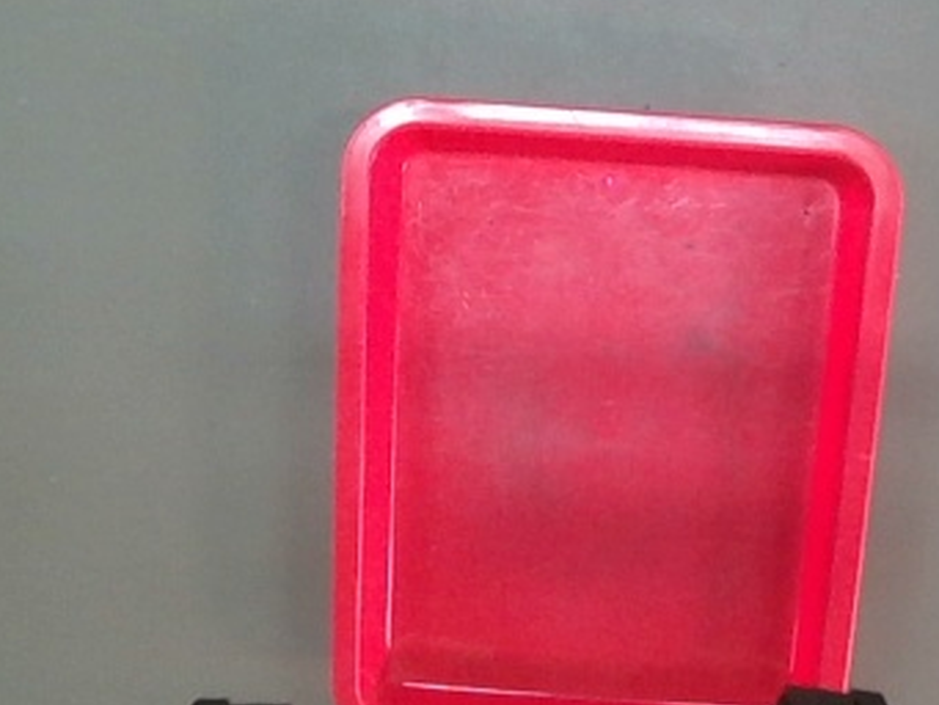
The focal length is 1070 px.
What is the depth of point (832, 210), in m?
0.526
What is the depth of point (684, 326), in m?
0.539
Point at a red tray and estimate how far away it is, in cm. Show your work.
Location: (615, 320)
Edges: (339, 421), (872, 456)
Size in the image = sqrt((872 - 339)^2 + (456 - 421)^2) = 534 px
Real size ≈ 26.2 cm
Depth = focal length * real size / size in the image = 1070 * 26.2 / 534 = 52.5 cm
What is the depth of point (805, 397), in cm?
54.4
